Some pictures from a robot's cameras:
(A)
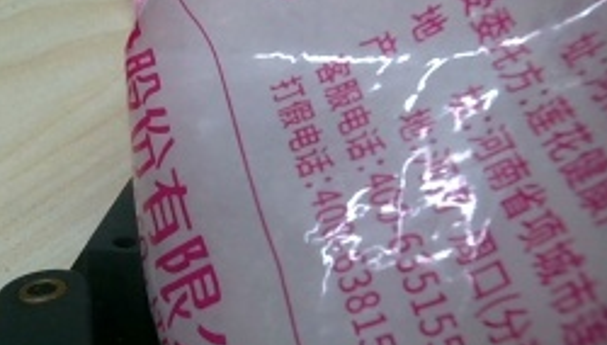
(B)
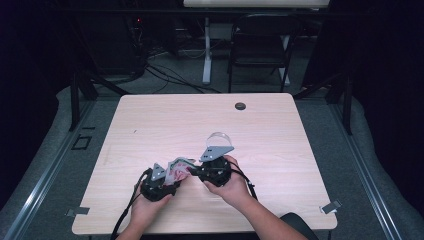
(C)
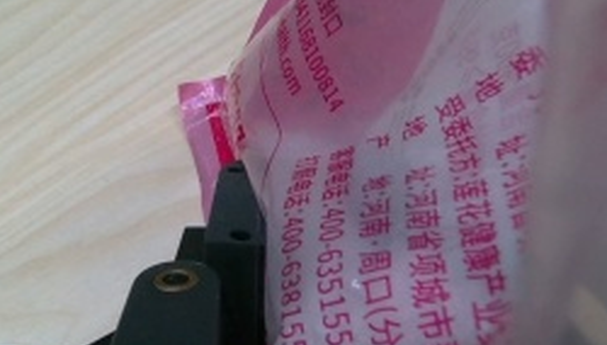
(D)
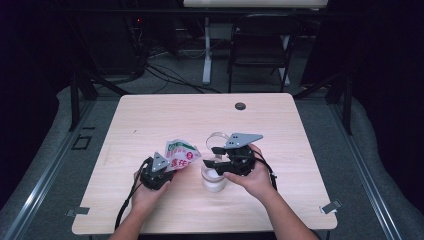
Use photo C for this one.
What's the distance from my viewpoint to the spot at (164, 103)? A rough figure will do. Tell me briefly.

That's 18 centimetres.

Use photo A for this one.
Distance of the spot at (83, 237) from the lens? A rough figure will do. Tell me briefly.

The spot at (83, 237) sits about 11 centimetres away.

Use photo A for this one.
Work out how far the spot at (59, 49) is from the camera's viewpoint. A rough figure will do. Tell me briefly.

It's roughly 13 centimetres from the lens.

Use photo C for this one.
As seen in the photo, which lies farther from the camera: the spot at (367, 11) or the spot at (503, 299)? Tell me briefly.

The more distant is the spot at (367, 11).

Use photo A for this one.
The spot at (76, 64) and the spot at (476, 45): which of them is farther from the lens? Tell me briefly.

The more distant is the spot at (76, 64).

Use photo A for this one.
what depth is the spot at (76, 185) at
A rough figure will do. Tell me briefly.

The camera is 11 centimetres from the spot at (76, 185).

